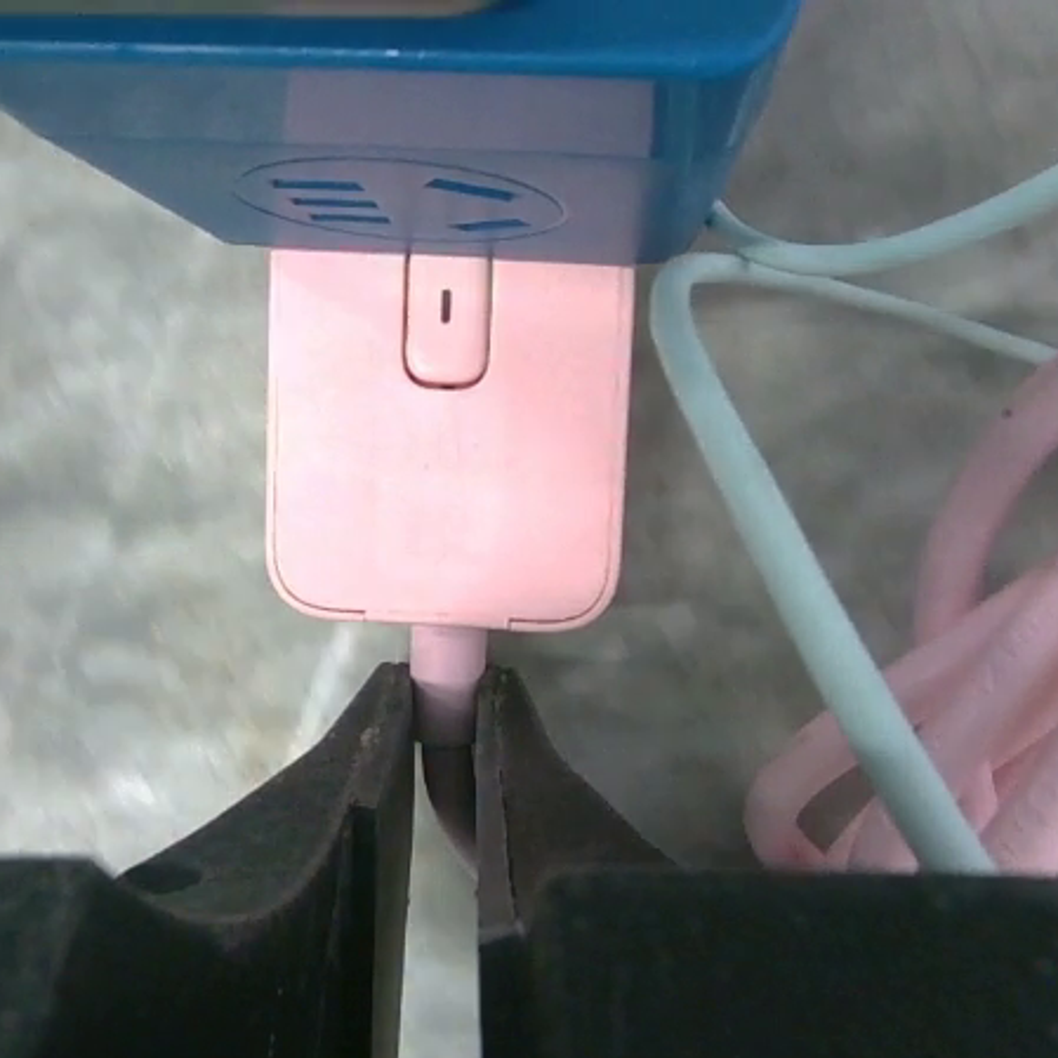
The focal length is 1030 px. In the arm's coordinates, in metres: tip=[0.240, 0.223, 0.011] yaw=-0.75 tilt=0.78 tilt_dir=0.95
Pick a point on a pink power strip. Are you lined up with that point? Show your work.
Pink power strip: pixel (446, 354)
Going straight down, the gripper lands at: (456, 682)
Error right in the picture ~ 0.004 m
Error up in the picture ~ 0.045 m
Picture right, in the arm's axes = (cos(yaw), sin(yaw)) = (cos(-0.75), sin(-0.75)) = (0.732, -0.682)
Picture up, in the arm's axes = (-sin(yaw), cos(yaw)) = (0.682, 0.732)
Move = error right * picture right + error up * picture up = 0.004 * (0.732, -0.682) + 0.045 * (0.682, 0.732) = (0.034, 0.030) m
Goal = tip + move = (0.240, 0.223) + (0.034, 0.030) = (0.274, 0.253) m
Distance to move = sqrt(0.034**2 + 0.030**2) = 0.045 m
Lined up (within 0.02 m)? 0.045 >= 0.02, so no
